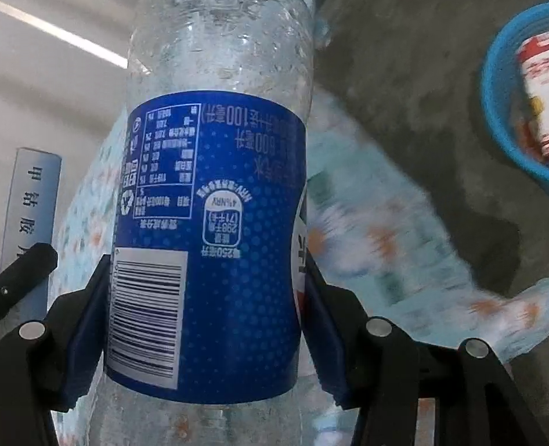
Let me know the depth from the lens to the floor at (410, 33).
75.5 cm
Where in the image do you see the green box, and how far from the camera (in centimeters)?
green box not found
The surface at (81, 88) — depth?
107.9 cm
